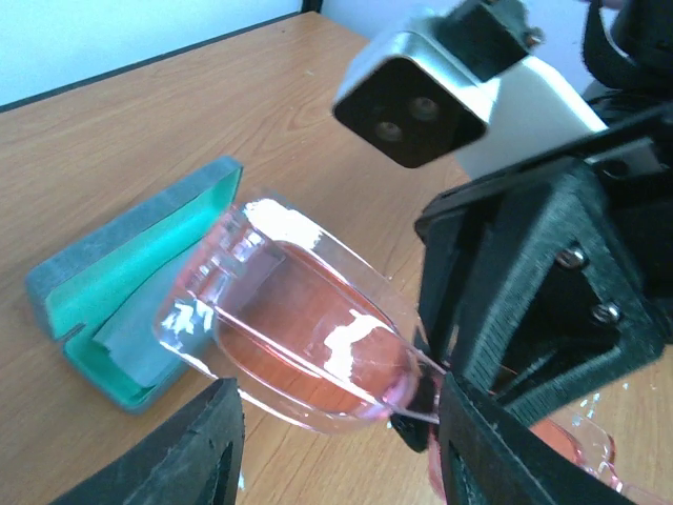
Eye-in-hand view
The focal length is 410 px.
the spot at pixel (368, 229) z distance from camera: 416 mm
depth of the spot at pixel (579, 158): 130 mm
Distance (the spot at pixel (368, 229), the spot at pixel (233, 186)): 148 mm
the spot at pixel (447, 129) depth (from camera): 133 mm
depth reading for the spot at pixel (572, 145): 132 mm
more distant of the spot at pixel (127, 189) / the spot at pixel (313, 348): the spot at pixel (127, 189)
